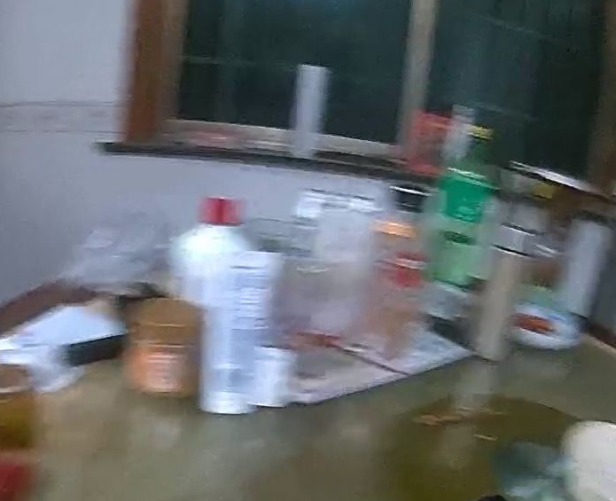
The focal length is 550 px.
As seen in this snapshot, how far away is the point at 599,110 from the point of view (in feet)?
6.389

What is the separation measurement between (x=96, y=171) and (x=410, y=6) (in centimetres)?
120.5

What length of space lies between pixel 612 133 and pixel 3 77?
2.170 m

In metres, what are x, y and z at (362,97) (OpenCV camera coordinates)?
(0.198, -0.533, 1.842)

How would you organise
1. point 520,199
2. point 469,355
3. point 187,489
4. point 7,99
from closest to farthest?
point 187,489 → point 469,355 → point 7,99 → point 520,199

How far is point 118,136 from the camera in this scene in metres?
1.601

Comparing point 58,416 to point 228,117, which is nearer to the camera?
point 58,416

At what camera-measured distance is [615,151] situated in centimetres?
187.3

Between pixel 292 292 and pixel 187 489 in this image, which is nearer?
pixel 187 489

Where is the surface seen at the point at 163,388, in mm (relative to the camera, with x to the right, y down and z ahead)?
(-135, 129, 488)

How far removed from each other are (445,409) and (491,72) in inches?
65.37

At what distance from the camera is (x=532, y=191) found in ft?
5.810

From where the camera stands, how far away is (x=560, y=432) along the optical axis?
0.561 m

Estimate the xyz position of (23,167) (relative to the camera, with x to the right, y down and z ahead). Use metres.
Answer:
(-0.893, -0.296, 1.570)

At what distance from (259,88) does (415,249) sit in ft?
4.212

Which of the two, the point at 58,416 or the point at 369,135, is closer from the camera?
the point at 58,416

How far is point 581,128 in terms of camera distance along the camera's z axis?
1998 millimetres

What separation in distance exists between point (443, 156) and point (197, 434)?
152.9 cm

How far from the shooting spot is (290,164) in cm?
170.6

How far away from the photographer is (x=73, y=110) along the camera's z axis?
61.34 inches

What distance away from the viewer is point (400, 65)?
182.4cm

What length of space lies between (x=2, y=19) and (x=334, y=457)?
1656 mm

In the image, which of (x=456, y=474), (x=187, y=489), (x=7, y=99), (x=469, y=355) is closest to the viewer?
(x=187, y=489)
